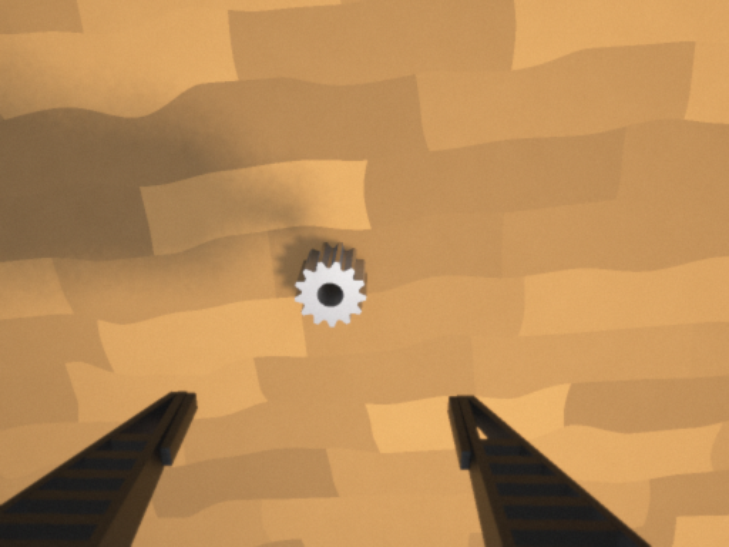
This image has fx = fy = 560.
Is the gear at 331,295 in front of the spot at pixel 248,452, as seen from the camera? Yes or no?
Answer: yes
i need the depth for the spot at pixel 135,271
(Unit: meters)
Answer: 0.211 meters
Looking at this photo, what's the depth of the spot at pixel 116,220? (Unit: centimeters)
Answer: 20.4 centimeters
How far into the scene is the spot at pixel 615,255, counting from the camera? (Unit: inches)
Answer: 8.1 inches
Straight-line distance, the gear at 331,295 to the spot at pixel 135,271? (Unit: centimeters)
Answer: 7.5 centimeters
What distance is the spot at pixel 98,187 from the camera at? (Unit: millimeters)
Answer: 199 millimeters
